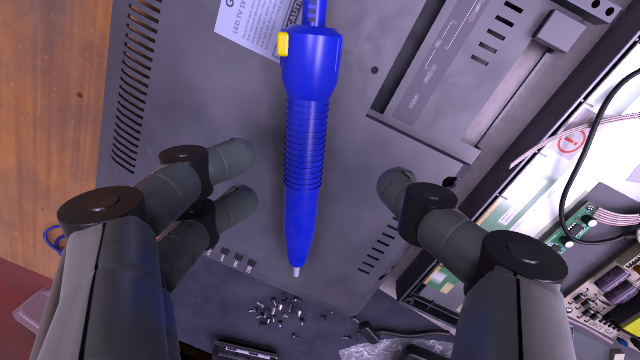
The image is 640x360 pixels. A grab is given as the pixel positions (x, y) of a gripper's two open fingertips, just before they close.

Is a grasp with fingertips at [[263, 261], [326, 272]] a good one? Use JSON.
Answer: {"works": false, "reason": "misses"}

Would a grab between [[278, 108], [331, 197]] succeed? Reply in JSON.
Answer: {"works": false, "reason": "slips"}

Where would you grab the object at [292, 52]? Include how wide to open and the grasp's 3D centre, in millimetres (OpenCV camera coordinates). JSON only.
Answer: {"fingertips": [[272, 161], [340, 167]], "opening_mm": 49, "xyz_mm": [-10, -11, 203]}

